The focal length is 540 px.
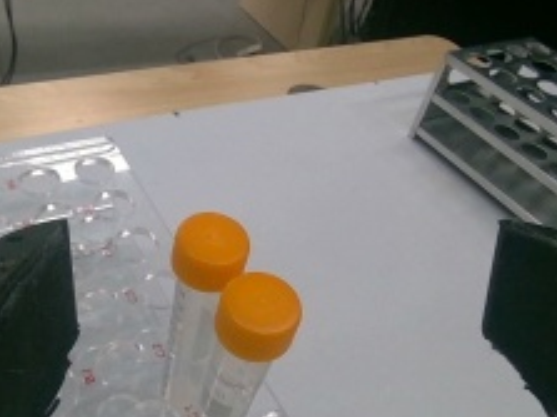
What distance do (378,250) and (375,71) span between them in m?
0.288

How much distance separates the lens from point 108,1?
2.130 meters

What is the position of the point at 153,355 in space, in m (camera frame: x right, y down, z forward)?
(-0.041, 0.049, 0.174)

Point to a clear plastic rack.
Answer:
[71, 193]

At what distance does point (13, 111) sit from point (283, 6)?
5.796 feet

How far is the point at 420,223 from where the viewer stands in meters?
0.371

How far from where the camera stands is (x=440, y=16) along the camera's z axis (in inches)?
54.58

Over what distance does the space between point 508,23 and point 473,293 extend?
1.073 m

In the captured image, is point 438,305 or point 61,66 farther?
point 61,66

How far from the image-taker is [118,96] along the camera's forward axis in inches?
17.58

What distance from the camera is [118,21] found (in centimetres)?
201.5

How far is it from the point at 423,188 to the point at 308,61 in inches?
8.75

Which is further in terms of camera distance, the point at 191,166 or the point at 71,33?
the point at 71,33

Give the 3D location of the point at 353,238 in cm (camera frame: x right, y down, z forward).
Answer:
(4.6, 1.9, 34.5)

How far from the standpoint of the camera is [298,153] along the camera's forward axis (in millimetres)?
400

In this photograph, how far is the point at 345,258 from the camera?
1.080 feet

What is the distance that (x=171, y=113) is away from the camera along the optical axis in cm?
40.3

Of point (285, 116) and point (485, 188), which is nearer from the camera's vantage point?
point (485, 188)
